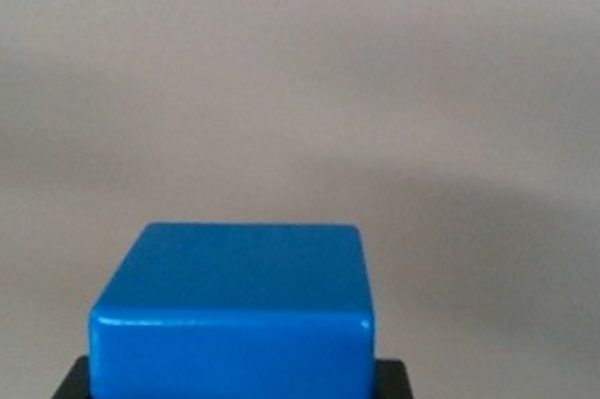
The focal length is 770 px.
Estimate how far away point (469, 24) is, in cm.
30.8
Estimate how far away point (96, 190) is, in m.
0.343
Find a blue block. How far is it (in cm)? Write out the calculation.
Location: (232, 332)
Edges: (92, 392), (371, 392)
Size in the image = 371 - 92 = 279 px
Actual size ~ 5.0 cm
Depth = focal length * actual size / size in the image = 770 * 5.0 / 279 = 13.8 cm
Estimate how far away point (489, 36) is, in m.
0.309
